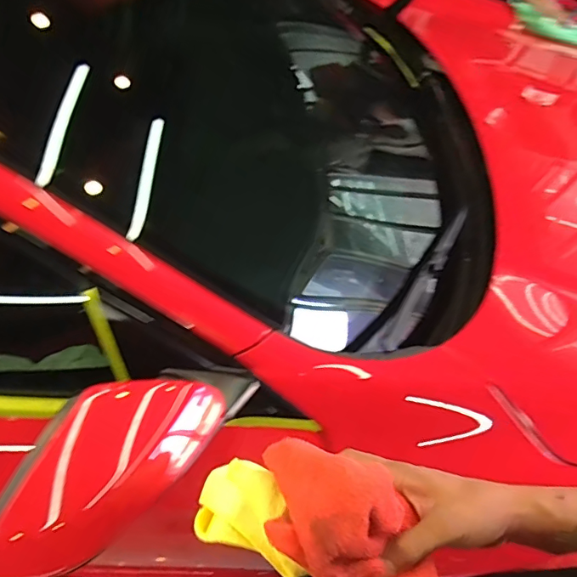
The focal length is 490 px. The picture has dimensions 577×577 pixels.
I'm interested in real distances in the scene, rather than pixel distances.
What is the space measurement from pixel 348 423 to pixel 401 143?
40.23 inches

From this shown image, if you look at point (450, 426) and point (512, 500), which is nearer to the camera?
point (512, 500)

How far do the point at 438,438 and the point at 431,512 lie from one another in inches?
12.86

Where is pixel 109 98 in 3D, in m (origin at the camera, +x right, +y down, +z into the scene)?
(-0.481, -0.483, 1.356)

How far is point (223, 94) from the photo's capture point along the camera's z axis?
4.502 feet

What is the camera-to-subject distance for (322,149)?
1.42 m

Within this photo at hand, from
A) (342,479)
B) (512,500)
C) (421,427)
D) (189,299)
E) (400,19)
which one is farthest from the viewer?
(400,19)

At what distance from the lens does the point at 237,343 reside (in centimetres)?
61.1

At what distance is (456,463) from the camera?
25.92 inches

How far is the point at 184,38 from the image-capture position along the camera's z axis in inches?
51.79

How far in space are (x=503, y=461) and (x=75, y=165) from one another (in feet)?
4.37

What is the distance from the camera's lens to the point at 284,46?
54.56 inches

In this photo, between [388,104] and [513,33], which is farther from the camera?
[513,33]

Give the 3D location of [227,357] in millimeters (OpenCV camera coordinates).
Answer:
(-79, 90, 610)

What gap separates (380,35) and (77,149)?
34.90 inches

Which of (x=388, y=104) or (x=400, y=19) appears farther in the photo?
(x=400, y=19)

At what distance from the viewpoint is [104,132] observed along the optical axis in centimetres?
140.7

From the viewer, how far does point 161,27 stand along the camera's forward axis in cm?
129.5

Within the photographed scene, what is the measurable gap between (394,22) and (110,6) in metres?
0.75

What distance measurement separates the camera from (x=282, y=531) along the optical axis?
1.016 feet

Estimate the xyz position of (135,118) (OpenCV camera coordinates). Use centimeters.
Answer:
(-42.3, -44.3, 139.2)

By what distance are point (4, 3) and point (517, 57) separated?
4.616 feet

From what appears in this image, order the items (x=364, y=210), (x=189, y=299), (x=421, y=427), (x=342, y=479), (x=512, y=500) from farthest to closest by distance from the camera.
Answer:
(x=364, y=210), (x=421, y=427), (x=189, y=299), (x=512, y=500), (x=342, y=479)
